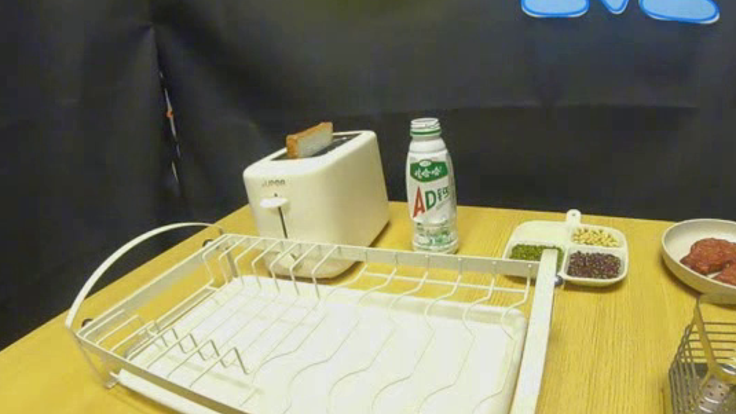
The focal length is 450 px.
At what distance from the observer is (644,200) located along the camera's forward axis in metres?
0.685

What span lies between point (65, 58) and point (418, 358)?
0.973 m

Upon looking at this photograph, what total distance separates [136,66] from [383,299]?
886 millimetres

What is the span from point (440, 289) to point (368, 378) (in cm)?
17.1

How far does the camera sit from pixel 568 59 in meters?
0.666

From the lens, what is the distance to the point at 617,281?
45.0 cm

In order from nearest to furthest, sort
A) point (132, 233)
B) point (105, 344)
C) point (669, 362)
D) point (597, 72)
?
point (669, 362)
point (105, 344)
point (597, 72)
point (132, 233)

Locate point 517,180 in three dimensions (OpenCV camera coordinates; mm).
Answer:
(265, -57, 771)

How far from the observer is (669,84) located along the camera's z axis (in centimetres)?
60.6

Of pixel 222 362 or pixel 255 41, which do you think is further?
pixel 255 41

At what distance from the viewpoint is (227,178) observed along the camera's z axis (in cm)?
102.0

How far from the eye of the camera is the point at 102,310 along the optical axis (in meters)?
0.524

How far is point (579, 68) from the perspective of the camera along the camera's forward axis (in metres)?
0.663

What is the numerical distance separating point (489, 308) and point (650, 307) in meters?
0.182

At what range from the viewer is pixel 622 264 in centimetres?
48.0

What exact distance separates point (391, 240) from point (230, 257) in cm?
23.5

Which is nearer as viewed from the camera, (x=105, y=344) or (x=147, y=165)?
(x=105, y=344)

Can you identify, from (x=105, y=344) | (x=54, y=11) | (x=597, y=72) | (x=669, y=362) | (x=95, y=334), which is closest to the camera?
(x=669, y=362)

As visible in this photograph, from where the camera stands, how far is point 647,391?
0.291 metres

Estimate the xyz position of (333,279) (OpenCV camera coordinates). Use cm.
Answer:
(-4.3, 10.4, 55.5)

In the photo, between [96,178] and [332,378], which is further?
[96,178]

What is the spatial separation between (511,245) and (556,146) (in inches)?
10.73

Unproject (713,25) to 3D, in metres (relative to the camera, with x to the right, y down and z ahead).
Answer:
(0.570, -0.374, 0.530)
